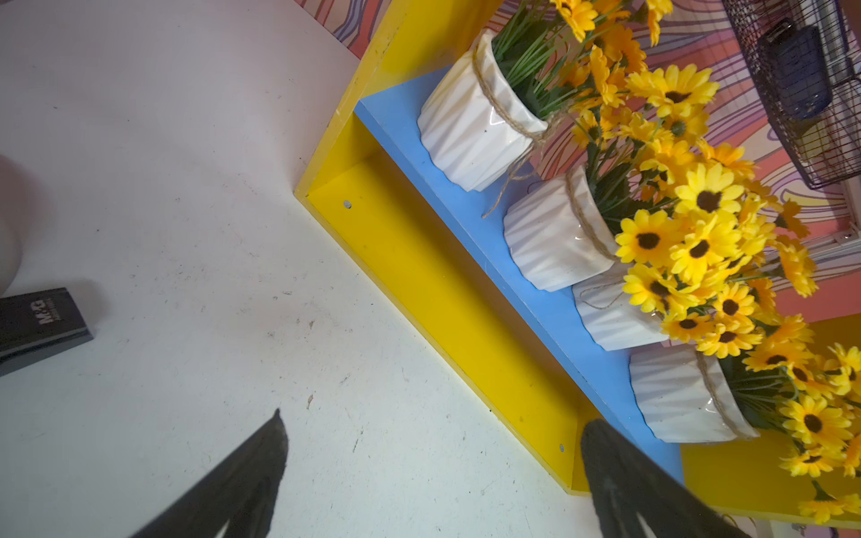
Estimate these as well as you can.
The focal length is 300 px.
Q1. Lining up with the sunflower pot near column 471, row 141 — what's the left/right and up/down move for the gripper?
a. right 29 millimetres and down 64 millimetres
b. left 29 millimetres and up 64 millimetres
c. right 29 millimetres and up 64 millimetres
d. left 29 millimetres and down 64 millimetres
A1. c

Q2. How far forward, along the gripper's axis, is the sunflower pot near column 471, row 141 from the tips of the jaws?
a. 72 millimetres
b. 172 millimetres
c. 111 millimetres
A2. b

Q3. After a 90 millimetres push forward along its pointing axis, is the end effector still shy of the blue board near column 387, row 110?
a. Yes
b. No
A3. a

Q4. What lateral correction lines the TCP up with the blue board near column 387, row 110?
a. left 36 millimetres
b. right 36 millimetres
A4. a

